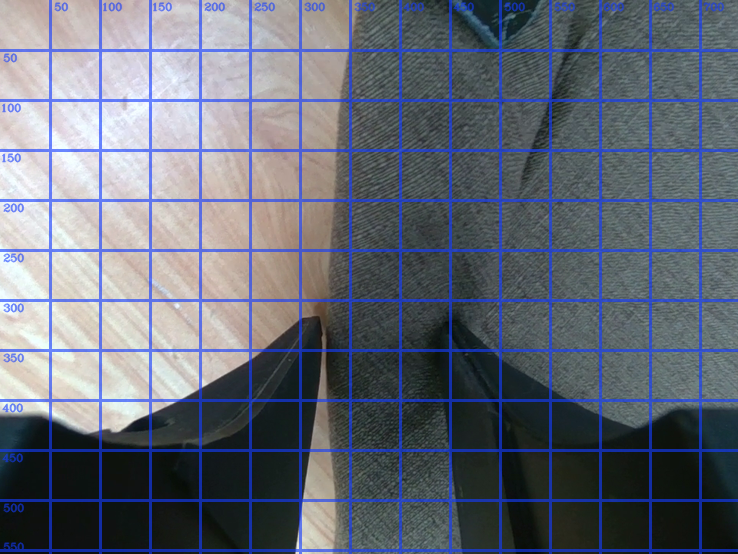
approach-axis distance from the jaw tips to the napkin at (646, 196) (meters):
0.034
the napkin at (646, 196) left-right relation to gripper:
right
